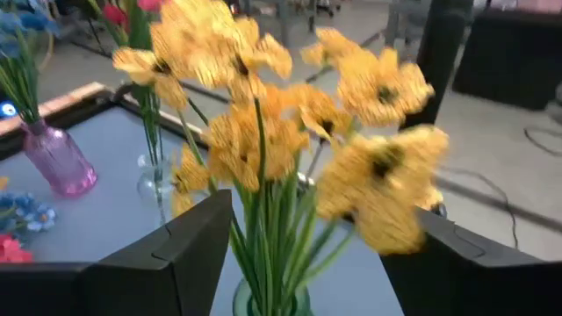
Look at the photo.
(1) What's the left-right separation from the fingertips to the red flower seen at [14, 254]? Round it.
Solution: 32cm to the left
(2) In the wrist camera image, does the gripper need to move up or down to point straight at the red flower seen at [14, 254]?
Solution: down
(3) The red flower seen at [14, 254]: still ahead of the fingertips after they advance 30cm in the direction they face?
Solution: no
